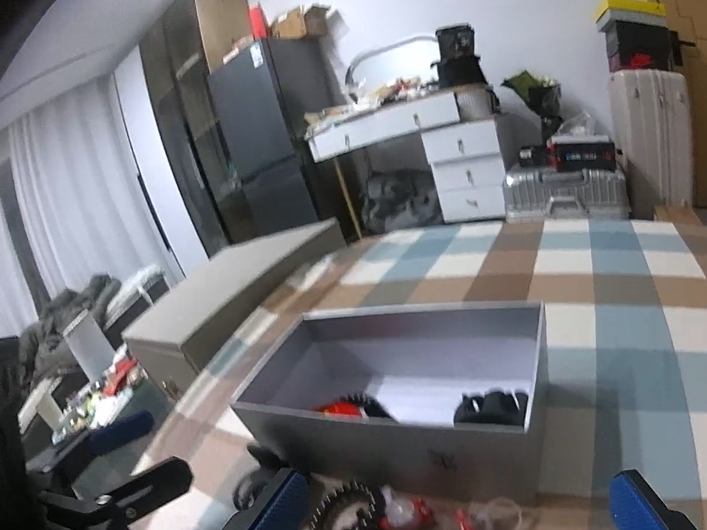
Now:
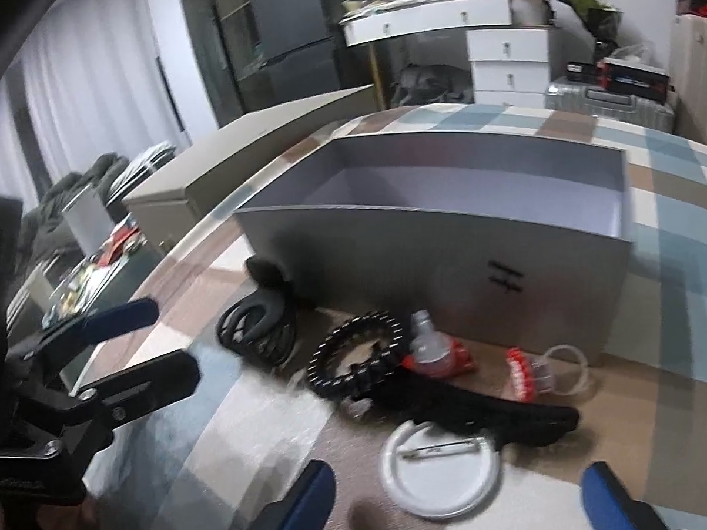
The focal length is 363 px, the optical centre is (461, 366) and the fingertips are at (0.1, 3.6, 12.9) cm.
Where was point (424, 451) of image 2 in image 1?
out of view
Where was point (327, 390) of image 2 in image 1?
out of view
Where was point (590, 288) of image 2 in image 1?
[512, 457]
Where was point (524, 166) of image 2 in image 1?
[460, 334]
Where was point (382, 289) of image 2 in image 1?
[357, 465]
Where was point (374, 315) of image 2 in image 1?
[354, 485]
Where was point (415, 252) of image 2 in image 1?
[373, 446]
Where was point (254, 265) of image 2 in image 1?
[254, 450]
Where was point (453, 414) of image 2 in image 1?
out of view
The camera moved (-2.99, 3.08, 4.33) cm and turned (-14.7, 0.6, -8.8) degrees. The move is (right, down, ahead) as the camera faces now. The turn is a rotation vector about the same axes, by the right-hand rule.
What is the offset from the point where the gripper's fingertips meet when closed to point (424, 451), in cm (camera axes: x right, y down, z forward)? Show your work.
Same point in image 1: out of view, so can't triangulate
Depth ≈ 13.1 cm
Right of the camera = (x − centre x) × depth / focal length = (424 − 461) × 13.1 / 363 = -1.3 cm
Down from the camera = (y − centre y) × depth / focal length = (451 − 366) × 13.1 / 363 = 3.1 cm
From the fingertips = (right, down, depth) − fingertips = (-1.3, 3.1, 13.1) − (0.1, 3.6, 12.9) = (-1.4, -0.5, 0.2) cm
Between the fingers? yes
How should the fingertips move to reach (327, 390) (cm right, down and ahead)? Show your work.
Same point in image 1: out of view, so can't triangulate
Depth ≈ 13.3 cm
Right of the camera ≈ -5.2 cm
Down from the camera ≈ 0.9 cm
From the fingertips = (right, down, depth) − fingertips = (-5.2, 0.9, 13.3) − (0.1, 3.6, 12.9) = (-5.3, -2.7, 0.4) cm
Between the fingers? no
